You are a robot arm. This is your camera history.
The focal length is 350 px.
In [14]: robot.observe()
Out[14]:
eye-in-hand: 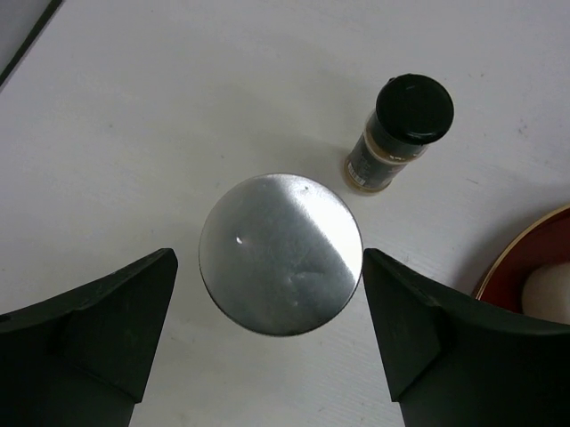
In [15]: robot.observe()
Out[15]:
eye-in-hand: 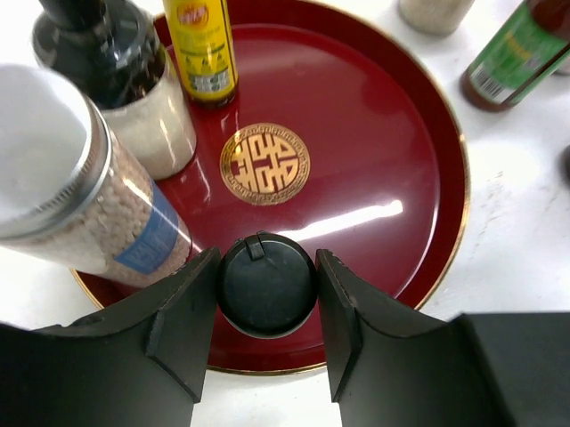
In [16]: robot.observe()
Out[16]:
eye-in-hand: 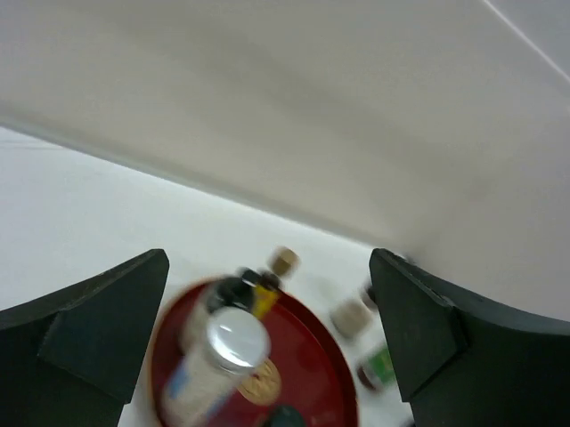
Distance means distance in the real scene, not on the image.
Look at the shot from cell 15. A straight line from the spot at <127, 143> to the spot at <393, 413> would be 203 mm long.
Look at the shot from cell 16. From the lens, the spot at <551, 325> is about 66 mm away.
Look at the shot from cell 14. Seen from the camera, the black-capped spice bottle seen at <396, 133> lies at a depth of 180 mm.
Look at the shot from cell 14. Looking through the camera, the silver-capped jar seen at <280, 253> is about 119 mm away.
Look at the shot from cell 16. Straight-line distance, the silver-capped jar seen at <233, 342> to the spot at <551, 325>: 261 mm.
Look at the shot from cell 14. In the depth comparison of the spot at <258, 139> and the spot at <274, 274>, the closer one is the spot at <274, 274>.
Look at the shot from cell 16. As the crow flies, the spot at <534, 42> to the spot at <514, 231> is 376 mm.
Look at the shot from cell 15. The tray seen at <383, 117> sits 291 mm from the camera.
